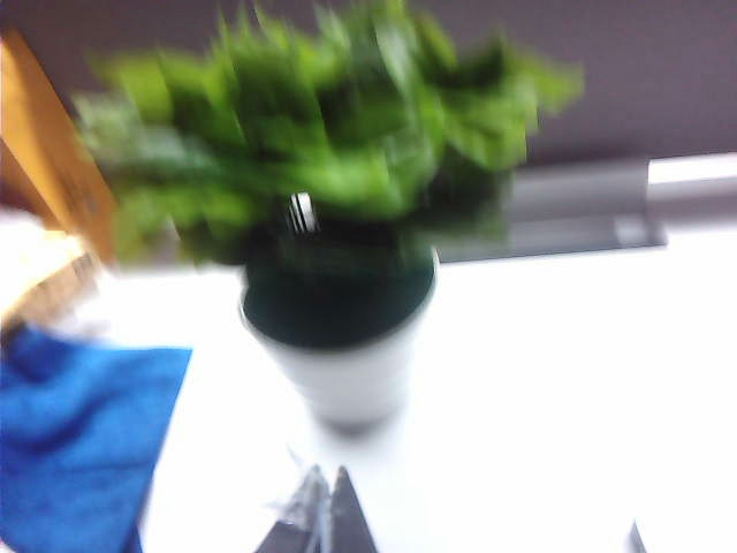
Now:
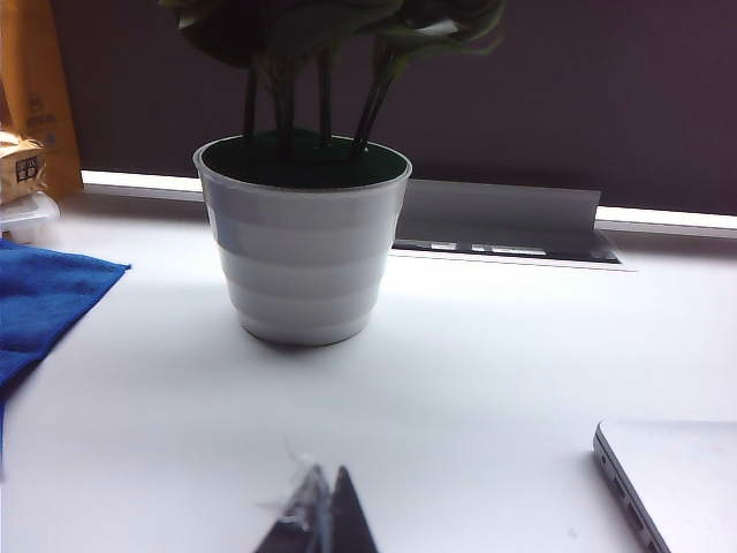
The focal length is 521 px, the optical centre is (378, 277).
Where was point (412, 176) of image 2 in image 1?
hidden
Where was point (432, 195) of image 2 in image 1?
hidden
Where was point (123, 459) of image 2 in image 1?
out of view
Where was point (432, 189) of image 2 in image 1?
hidden
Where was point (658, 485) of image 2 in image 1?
out of view
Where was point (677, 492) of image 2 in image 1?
out of view
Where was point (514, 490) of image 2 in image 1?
out of view
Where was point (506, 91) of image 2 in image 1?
hidden
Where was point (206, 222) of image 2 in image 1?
hidden
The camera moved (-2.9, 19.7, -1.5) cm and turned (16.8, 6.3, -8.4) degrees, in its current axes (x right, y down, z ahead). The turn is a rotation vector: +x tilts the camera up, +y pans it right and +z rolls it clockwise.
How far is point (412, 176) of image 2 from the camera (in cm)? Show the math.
In image 1: hidden, so can't triangulate
Estimated depth ≈ 67.6 cm
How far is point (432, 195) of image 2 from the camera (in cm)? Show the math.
In image 1: hidden, so can't triangulate
Estimated depth ≈ 64.5 cm
